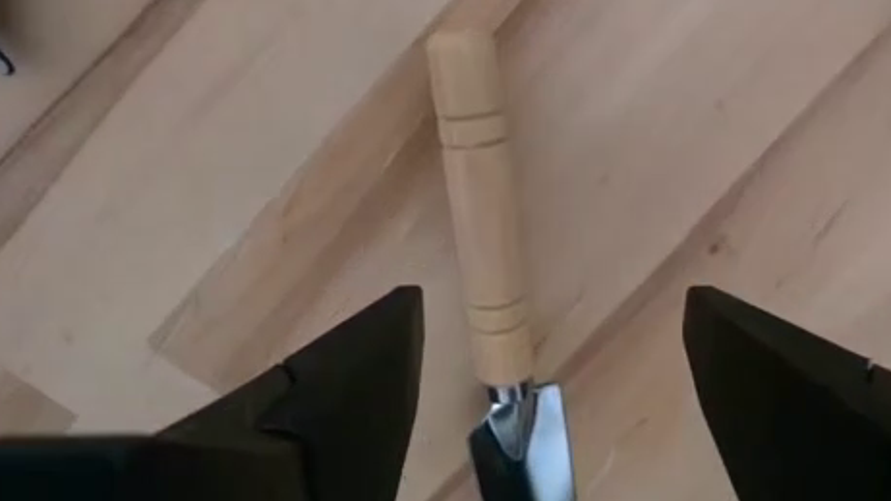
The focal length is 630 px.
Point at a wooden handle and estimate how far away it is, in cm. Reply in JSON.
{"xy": [468, 99], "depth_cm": 15.1}
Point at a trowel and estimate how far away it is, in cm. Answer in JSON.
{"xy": [520, 438], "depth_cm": 17.8}
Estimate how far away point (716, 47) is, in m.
0.173
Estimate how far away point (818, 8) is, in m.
0.174
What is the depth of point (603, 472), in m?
0.196
